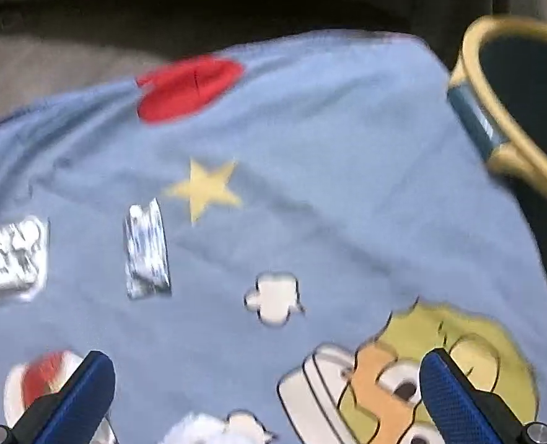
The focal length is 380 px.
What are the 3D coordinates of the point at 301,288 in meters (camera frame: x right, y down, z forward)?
(0.016, 0.038, 0.213)

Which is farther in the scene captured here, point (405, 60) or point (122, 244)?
point (405, 60)

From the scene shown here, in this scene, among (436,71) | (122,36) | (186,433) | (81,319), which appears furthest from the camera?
(122,36)

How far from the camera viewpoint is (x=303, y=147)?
26.0 cm

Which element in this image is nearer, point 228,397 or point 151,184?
point 228,397

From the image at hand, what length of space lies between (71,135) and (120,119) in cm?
4.6

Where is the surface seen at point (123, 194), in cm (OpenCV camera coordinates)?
(-10.6, -2.1, 25.6)

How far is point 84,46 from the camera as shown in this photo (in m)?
0.783

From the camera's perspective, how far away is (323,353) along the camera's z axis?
0.634 ft

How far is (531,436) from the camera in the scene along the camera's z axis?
58 mm

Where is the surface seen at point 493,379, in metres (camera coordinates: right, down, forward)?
(0.123, 0.085, 0.173)

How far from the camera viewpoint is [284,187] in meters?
0.245

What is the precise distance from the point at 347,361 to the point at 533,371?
0.113m

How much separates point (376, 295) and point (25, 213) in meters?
0.265

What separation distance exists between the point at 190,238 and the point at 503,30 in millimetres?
352

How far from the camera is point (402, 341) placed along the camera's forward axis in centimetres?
19.2

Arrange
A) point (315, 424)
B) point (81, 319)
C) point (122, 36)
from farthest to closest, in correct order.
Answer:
point (122, 36)
point (81, 319)
point (315, 424)

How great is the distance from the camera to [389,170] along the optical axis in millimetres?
245

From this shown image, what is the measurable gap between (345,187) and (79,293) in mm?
187

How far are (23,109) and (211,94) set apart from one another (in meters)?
0.194

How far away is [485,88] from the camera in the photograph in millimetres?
239

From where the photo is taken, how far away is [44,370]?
0.175 m

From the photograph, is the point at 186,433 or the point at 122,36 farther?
the point at 122,36
